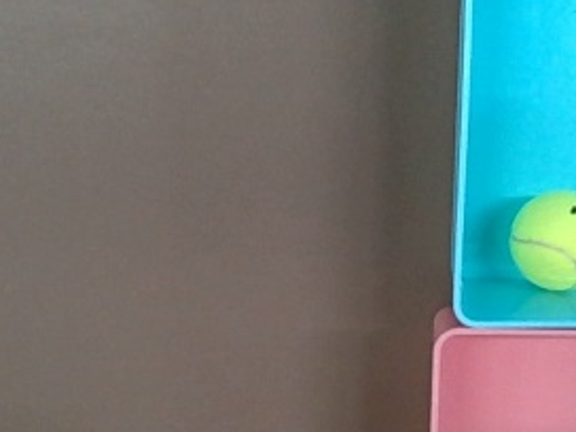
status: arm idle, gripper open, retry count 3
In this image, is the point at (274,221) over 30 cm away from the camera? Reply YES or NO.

YES

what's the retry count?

3 retries

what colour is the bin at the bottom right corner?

It's pink.

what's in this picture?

A tennis ball sits in one of two brightly coloured bins at the right edge, beside a plain surface that fills most of the view.

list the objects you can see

tennis ball, two open bins, plain surface

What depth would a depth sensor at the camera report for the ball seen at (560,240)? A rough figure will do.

Maybe 53 cm.

